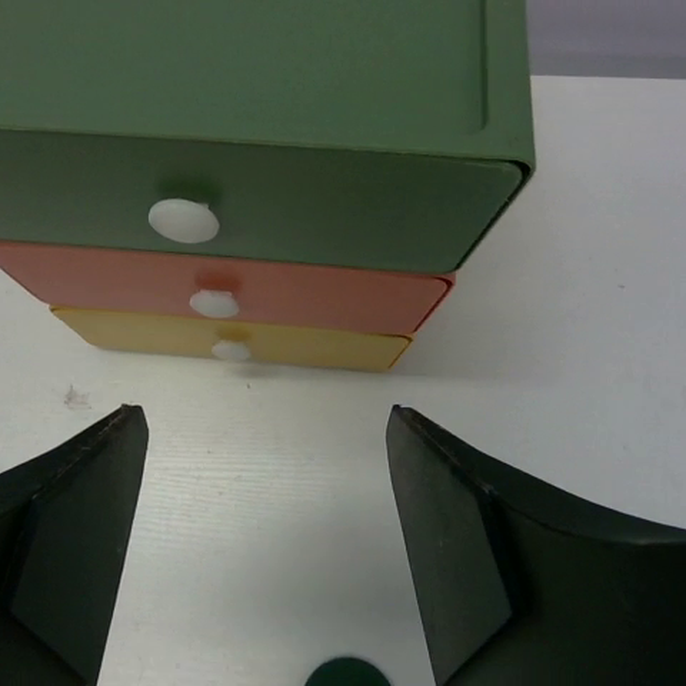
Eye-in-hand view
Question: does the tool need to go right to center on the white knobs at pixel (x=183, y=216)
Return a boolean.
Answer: false

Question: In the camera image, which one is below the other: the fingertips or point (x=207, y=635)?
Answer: Point (x=207, y=635).

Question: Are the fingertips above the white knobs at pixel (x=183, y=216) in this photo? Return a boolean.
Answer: False.

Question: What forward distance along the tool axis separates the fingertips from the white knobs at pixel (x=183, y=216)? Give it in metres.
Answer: About 0.062m.

